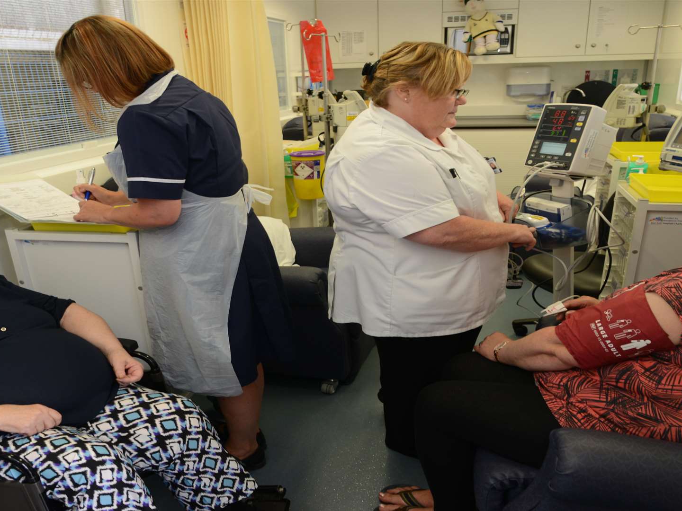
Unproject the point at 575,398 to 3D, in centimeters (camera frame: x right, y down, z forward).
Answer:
(56, 34, 135)

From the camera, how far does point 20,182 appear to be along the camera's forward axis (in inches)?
79.0

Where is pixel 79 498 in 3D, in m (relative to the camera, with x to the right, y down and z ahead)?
(-0.61, 0.56, 1.25)

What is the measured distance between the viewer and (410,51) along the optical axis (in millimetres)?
1476

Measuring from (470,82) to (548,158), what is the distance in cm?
404

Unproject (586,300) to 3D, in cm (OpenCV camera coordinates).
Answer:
(73, 13, 168)

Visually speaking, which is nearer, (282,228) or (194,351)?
(194,351)

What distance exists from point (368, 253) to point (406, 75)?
495mm

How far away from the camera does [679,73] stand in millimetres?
4785

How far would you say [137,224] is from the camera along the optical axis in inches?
60.3

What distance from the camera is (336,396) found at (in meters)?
2.35

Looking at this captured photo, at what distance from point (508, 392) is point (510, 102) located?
195 inches

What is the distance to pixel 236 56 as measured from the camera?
9.56ft

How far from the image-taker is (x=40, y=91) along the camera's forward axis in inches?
92.2

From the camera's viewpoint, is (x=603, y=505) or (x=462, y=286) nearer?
(x=603, y=505)

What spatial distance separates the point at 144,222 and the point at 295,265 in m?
0.90

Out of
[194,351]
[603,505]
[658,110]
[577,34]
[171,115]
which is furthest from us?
[577,34]

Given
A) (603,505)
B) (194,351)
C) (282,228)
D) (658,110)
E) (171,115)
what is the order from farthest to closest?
(658,110) > (282,228) > (194,351) > (171,115) > (603,505)

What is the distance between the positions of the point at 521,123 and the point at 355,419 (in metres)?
4.16

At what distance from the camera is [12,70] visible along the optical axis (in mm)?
2196

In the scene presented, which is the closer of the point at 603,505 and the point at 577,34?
the point at 603,505

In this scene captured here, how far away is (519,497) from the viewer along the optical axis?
1.27m

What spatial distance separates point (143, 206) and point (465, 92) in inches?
39.9
